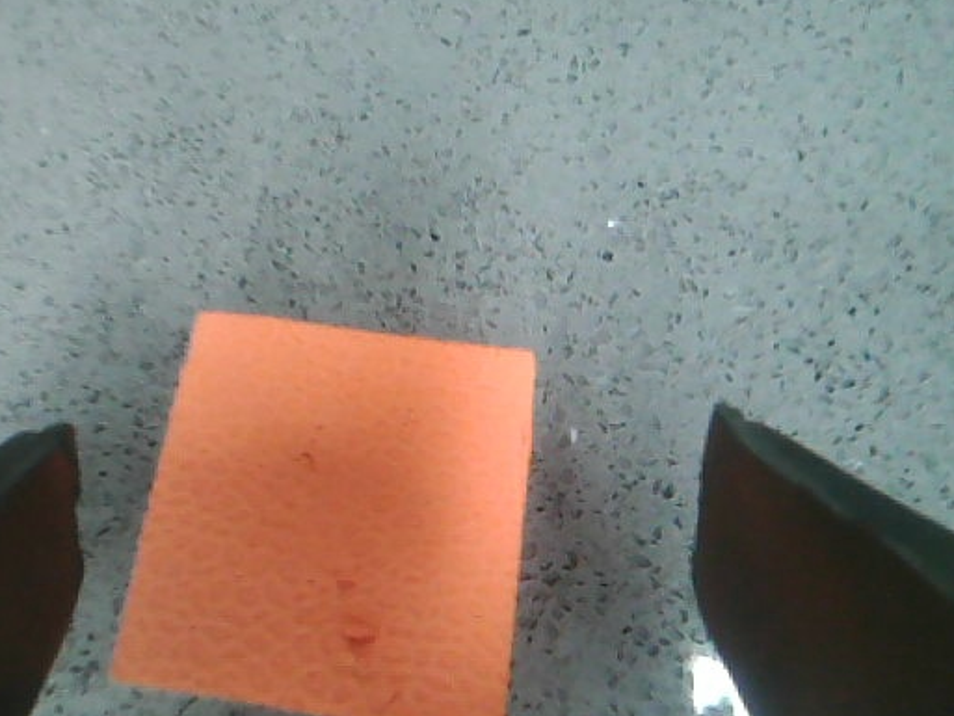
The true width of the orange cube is 2.3 in.
